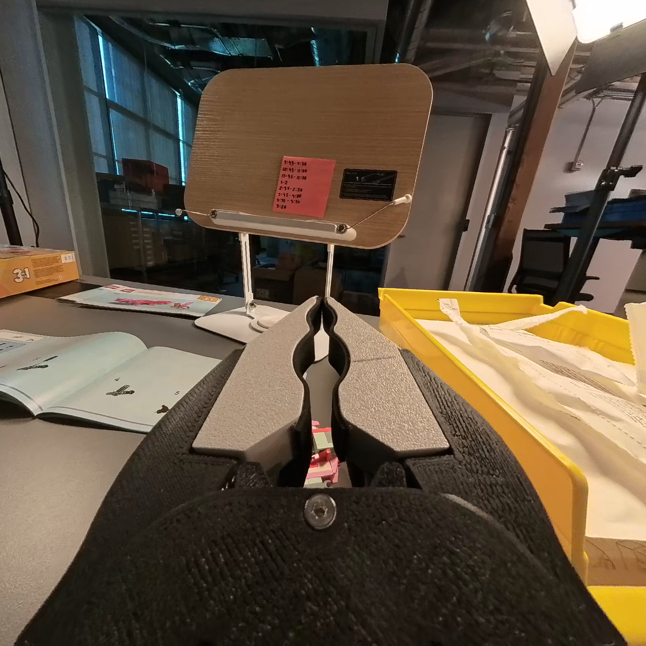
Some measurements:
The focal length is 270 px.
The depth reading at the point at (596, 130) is 3.60 metres.
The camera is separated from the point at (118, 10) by 2.26 metres.
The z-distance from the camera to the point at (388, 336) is 0.30 metres.
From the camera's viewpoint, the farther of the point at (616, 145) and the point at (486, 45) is the point at (486, 45).
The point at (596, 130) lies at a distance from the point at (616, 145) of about 4.95 metres.
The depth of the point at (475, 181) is 3.50 metres.
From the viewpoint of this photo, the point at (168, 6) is 2.21 metres away.
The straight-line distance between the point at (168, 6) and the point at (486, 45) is 2.76 metres.
